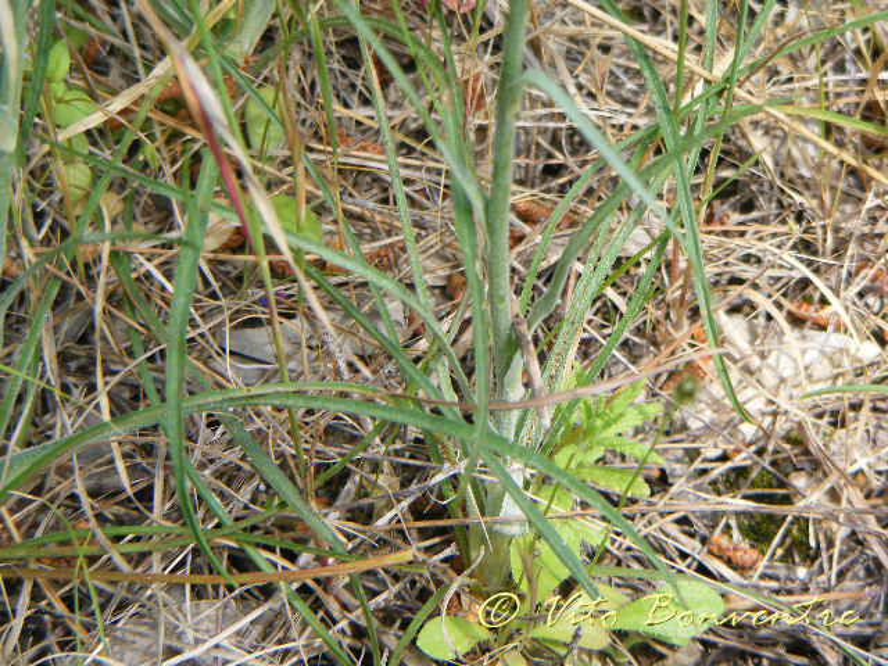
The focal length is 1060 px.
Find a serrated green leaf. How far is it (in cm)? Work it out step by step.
Location: (672, 612)
Opposite edges: (609, 627), (723, 604)
Span in the image = √((723 − 609)² + (627 − 604)²) = 116 px
Real span ≈ 3.4 cm
Distance = focal length × real span ÷ span in the image = 1060 × 3.4 ÷ 116 = 31.1 cm
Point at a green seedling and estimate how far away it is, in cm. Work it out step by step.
Location: (550, 573)
Opposite edges: (525, 662), (658, 404)
Span in the image = √((658 − 525)² + (662 − 404)²) = 290 px
Real span ≈ 8.5 cm
Distance = focal length × real span ÷ span in the image = 1060 × 8.5 ÷ 290 = 31.1 cm
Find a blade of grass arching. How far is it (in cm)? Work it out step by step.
Location: (181, 347)
Opposite edges: (206, 151), (214, 568)
Span in the image = √((214 − 206)² + (568 − 151)²) = 417 px
Real span ≈ 9.7 cm
Distance = focal length × real span ÷ span in the image = 1060 × 9.7 ÷ 417 = 24.7 cm
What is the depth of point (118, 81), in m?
0.388
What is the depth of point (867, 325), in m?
0.378
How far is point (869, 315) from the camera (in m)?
0.377
